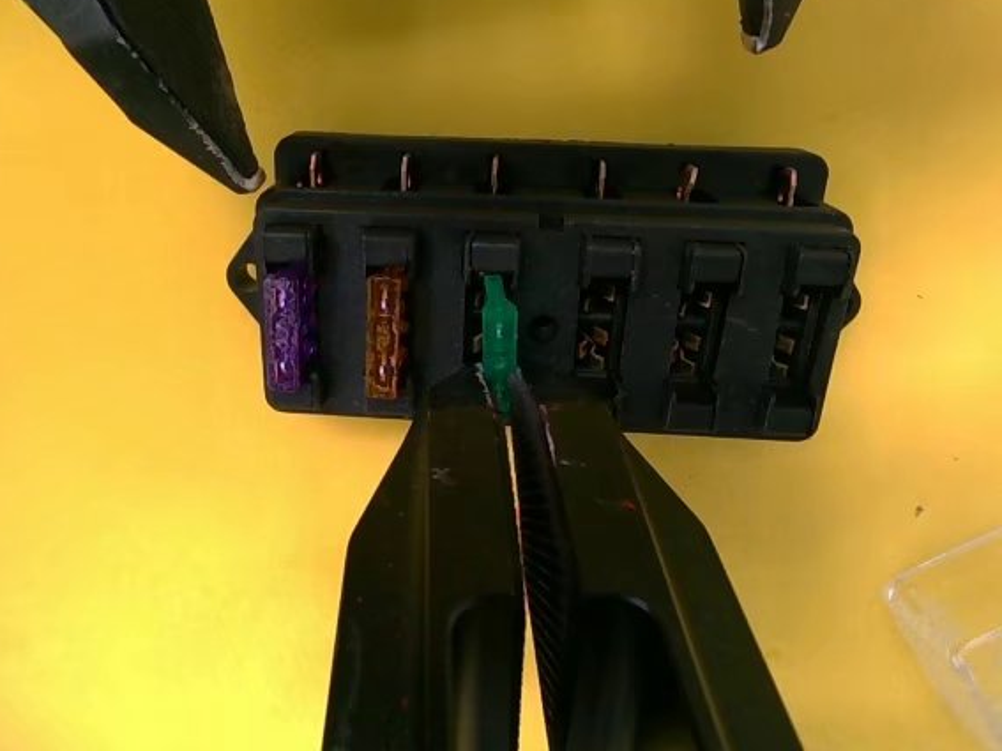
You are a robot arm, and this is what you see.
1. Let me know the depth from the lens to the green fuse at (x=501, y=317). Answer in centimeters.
10.2 cm
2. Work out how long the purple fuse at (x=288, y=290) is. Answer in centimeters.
2.0 cm
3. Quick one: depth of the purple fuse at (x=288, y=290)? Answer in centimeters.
10.5 cm
